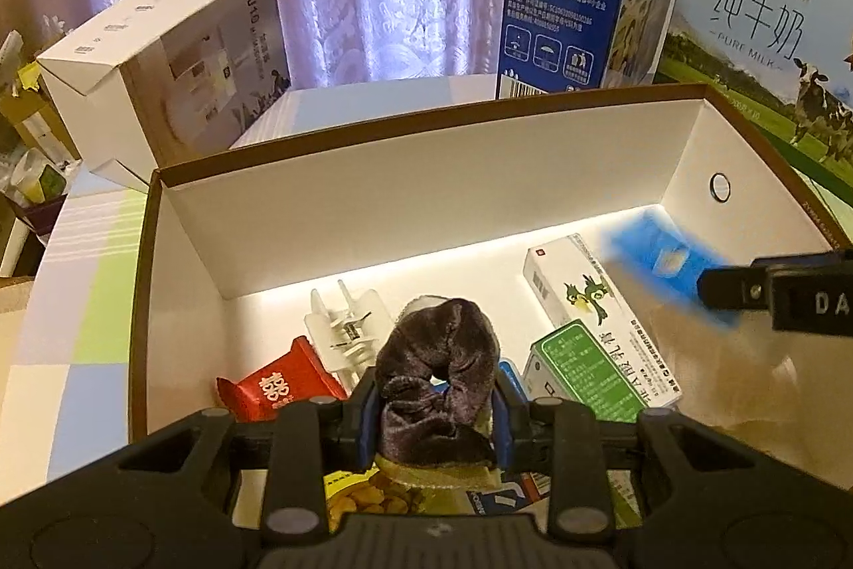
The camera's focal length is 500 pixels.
the dark velvety scrunchie located at 446,342 aperture needed = 32 mm
which farther the white carton located at 568,279 vs the dark velvety scrunchie located at 446,342 = The white carton
the cardboard box located at 166,76 camera depth = 304 mm
